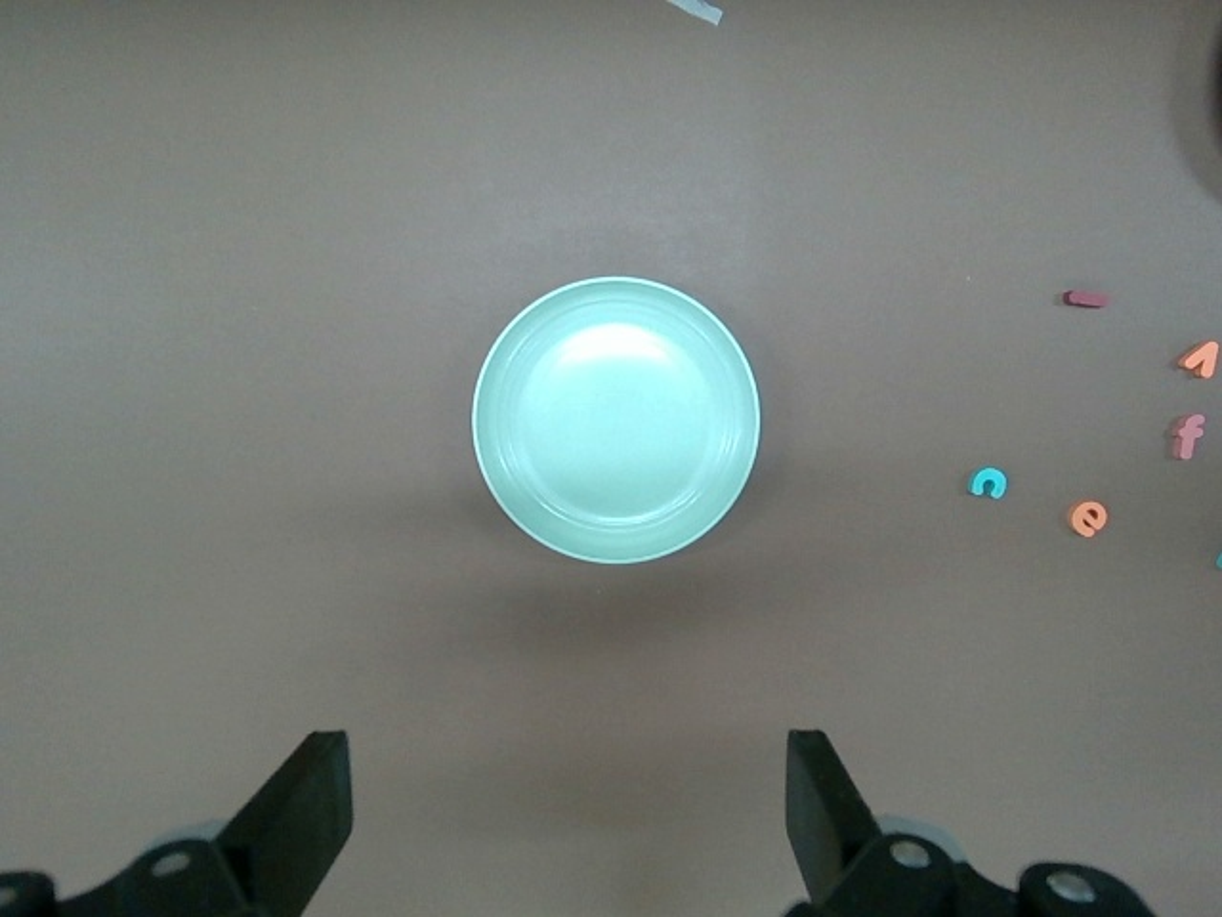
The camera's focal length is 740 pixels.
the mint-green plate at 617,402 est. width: 19.5 cm
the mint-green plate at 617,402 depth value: 52.6 cm
